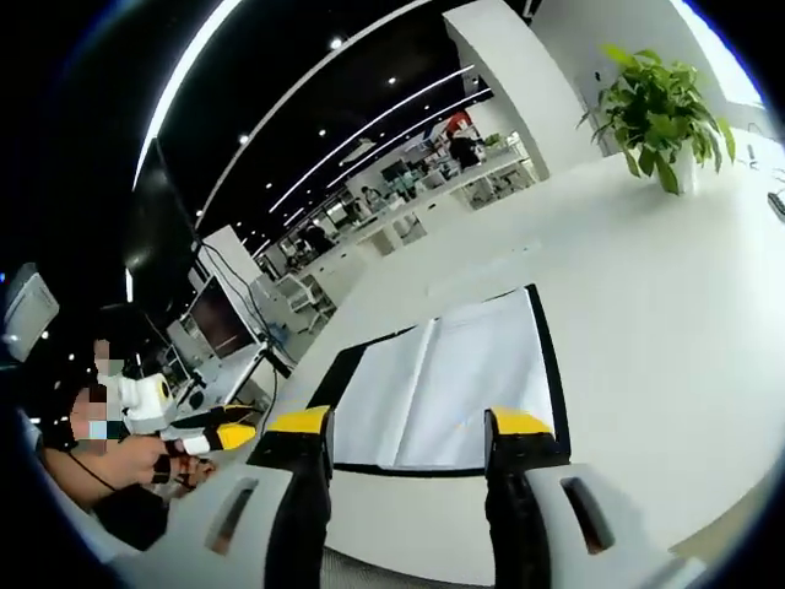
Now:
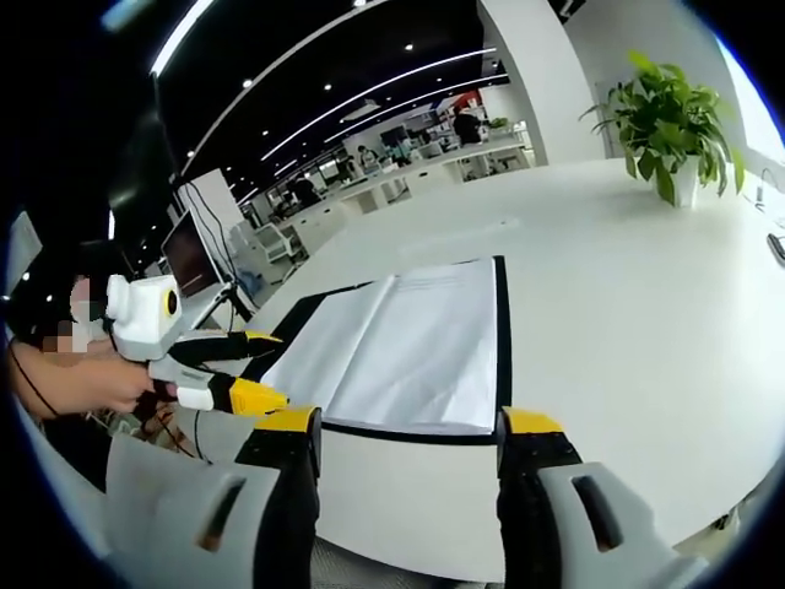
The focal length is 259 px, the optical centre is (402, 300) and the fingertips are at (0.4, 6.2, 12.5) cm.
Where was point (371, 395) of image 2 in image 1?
[437, 438]
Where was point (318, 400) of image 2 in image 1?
[385, 449]
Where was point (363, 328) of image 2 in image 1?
[416, 374]
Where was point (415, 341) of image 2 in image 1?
[470, 381]
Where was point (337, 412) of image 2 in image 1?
[408, 460]
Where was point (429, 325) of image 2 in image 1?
[480, 362]
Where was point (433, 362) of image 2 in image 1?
[492, 398]
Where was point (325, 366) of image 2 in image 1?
[386, 416]
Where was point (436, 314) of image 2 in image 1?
[483, 351]
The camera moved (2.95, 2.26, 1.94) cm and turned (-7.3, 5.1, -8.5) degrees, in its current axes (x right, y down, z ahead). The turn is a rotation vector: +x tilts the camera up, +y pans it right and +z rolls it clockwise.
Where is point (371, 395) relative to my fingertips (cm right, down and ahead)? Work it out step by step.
Match in image 1: (437, 438)
Lens distortion: too large to triangulate
Depth ≈ 26.9 cm
Right of the camera ≈ -3.5 cm
Down from the camera ≈ 10.5 cm
From the fingertips = (right, down, depth) - fingertips = (-3.5, 10.5, 26.9) - (0.4, 6.2, 12.5) = (-3.9, 4.3, 14.4) cm
Is that point where the fingertips would close? no
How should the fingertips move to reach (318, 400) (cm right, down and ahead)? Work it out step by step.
Match in image 1: (385, 449)
Lens distortion: too large to triangulate
Depth ≈ 29.3 cm
Right of the camera ≈ -10.5 cm
Down from the camera ≈ 12.5 cm
From the fingertips = (right, down, depth) - fingertips = (-10.5, 12.5, 29.3) - (0.4, 6.2, 12.5) = (-10.9, 6.3, 16.8) cm
Is that point where the fingertips would close? no
